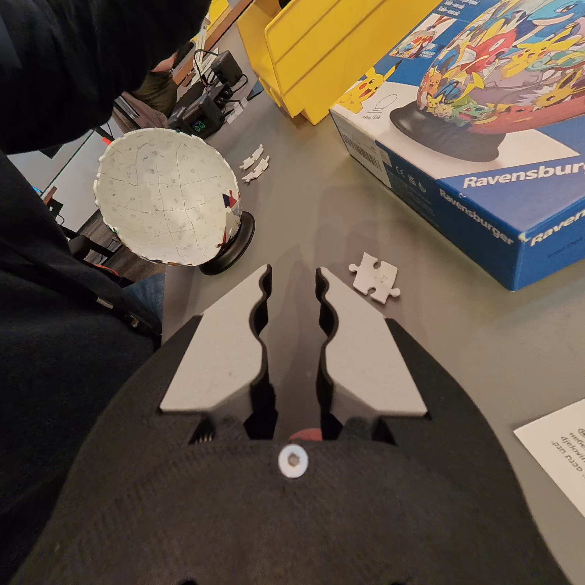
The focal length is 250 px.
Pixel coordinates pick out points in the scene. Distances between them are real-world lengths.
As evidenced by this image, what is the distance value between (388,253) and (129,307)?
0.29 metres

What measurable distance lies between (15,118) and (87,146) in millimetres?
4407

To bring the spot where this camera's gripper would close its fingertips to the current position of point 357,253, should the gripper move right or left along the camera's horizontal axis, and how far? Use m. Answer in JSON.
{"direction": "right", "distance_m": 0.049}

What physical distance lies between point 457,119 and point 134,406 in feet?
0.61

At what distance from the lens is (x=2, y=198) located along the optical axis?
0.22 meters

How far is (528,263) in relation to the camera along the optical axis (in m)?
0.10

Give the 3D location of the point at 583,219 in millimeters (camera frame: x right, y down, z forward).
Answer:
(107, -27, 90)

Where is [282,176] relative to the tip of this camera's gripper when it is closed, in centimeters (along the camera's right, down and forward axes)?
(-1.2, -12.5, 14.4)

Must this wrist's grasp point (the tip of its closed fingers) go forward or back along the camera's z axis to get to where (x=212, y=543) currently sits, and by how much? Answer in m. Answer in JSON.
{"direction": "back", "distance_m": 0.113}

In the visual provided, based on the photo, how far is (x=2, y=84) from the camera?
26.8 cm

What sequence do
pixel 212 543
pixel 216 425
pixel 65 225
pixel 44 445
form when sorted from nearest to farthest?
pixel 212 543 → pixel 216 425 → pixel 44 445 → pixel 65 225

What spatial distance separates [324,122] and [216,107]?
40.0 cm

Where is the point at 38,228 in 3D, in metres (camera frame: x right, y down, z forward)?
(-0.262, -0.066, 0.254)

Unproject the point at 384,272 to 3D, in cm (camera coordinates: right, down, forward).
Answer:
(6.1, -1.3, 16.5)

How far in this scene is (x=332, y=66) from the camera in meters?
0.26

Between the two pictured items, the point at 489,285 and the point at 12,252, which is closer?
the point at 489,285

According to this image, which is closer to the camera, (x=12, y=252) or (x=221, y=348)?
(x=221, y=348)

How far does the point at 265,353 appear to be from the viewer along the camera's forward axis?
0.259 feet

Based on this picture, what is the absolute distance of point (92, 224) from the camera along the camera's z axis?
3992mm

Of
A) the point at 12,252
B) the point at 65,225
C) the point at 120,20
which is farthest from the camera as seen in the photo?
the point at 65,225

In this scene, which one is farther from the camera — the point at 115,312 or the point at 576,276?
the point at 115,312

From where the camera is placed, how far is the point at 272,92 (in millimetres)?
329

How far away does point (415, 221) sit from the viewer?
0.17 metres

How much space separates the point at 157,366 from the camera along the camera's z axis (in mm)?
74

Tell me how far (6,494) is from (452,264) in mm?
303

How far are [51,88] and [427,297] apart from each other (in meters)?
0.47

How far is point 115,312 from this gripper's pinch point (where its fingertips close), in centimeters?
23.6
